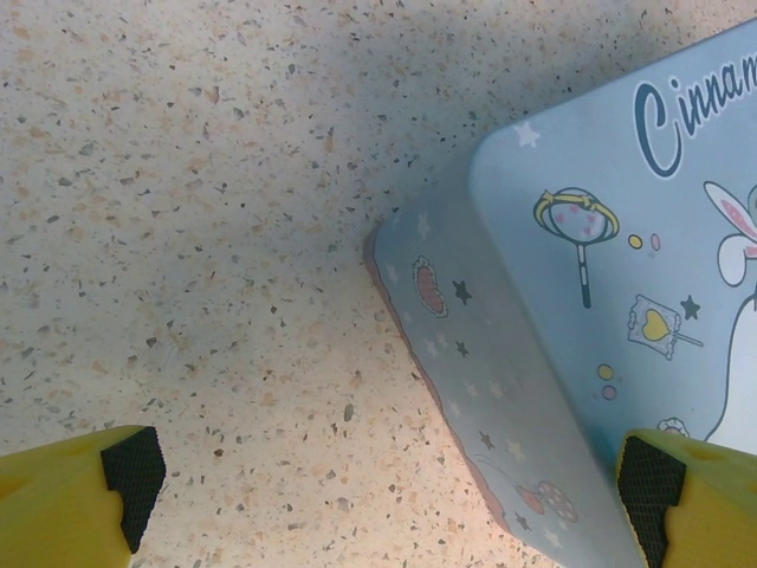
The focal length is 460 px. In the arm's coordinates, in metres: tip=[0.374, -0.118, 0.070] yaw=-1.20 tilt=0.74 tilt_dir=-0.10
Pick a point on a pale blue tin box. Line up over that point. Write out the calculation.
Pale blue tin box: at (565, 284)
Going straight down, the gripper lands at: (316, 420)
Error right in the image ≈ 0.032 m
Error up in the image ≈ 0.034 m
Image right, in the arm's axes = (cos(yaw), sin(yaw)) = (cos(-1.20), sin(-1.20)) = (0.362, -0.932)
Image up, in the arm's axes = (-sin(yaw), cos(yaw)) = (0.932, 0.362)
Move = error right × image right + error up × image up = 0.032 × (0.362, -0.932) + 0.034 × (0.932, 0.362) = (0.043, -0.018) m
New position = tip + move = (0.374, -0.118) + (0.043, -0.018) = (0.417, -0.136) m
Length of the move = √(0.043² + (-0.018)²) = 0.047 m
Lined up before the move (within 0.02 m)? 0.047 ≥ 0.02, so no
